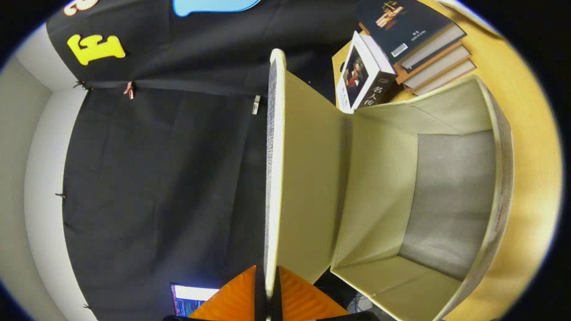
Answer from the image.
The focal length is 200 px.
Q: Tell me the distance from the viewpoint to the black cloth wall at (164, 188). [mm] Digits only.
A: 887
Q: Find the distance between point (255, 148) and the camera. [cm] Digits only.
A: 102.4
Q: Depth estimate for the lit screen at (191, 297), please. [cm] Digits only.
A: 65.0
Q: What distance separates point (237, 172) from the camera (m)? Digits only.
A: 0.985
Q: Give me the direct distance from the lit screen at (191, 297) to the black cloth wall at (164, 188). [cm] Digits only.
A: 63.2
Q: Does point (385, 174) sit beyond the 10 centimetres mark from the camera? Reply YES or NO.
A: YES
